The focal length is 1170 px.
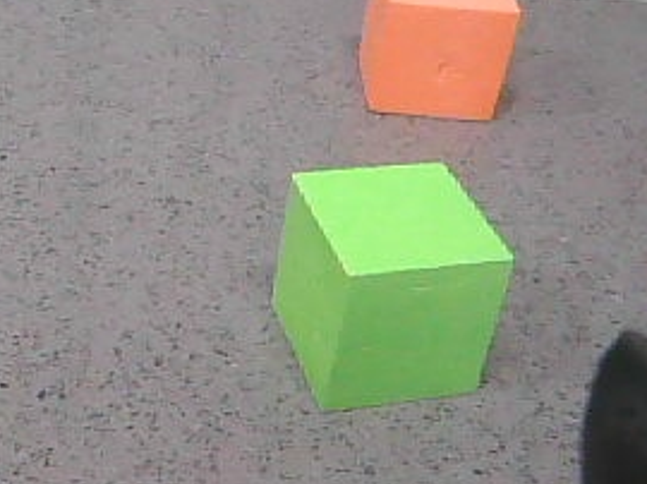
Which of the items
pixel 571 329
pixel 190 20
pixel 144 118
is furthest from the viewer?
pixel 190 20

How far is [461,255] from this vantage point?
39.5 centimetres

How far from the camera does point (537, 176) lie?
1.840ft

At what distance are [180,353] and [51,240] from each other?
8.3 cm

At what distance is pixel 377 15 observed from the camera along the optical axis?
1.890 ft

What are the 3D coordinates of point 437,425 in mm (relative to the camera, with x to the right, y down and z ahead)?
(39, 64, 418)

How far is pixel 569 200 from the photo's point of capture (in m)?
0.547

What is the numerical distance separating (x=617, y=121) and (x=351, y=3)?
16.9 centimetres

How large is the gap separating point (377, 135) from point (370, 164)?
0.028m

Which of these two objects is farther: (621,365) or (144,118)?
(144,118)

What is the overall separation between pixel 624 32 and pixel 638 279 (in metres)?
0.241

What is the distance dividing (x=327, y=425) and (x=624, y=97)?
0.309 metres

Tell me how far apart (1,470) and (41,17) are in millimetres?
322

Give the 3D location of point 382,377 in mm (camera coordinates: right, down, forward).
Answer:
(20, 47, 412)

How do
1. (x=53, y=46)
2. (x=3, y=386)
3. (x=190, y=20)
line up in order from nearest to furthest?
(x=3, y=386) < (x=53, y=46) < (x=190, y=20)

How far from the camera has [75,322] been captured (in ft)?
1.419

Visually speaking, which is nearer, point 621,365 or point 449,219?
point 621,365

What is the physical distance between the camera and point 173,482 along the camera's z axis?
14.90 inches

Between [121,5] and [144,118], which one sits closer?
[144,118]

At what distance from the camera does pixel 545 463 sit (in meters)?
0.411

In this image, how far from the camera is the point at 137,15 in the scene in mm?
640

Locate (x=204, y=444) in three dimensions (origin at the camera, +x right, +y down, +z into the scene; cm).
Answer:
(-4.0, 6.8, 39.4)

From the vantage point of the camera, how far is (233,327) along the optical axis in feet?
1.454
